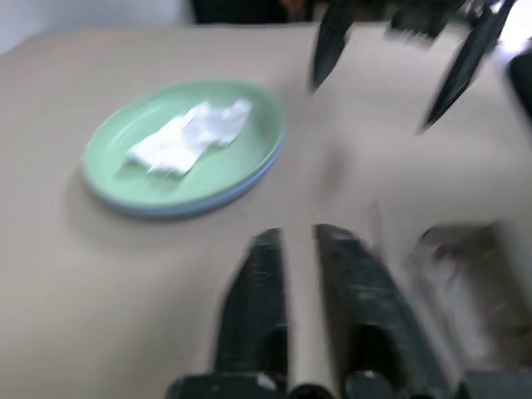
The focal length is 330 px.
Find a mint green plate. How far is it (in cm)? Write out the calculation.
Position in the image: (120, 182)
Edges: (83, 168), (285, 125)
Span in the image = √((285 - 83)² + (168 - 125)²) = 207 px
True span ≈ 18.3 cm
Distance = focal length × true span / span in the image = 330 × 18.3 / 207 = 29.2 cm
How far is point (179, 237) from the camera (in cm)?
25.4
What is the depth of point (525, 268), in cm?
21.6
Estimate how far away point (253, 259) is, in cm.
7.9
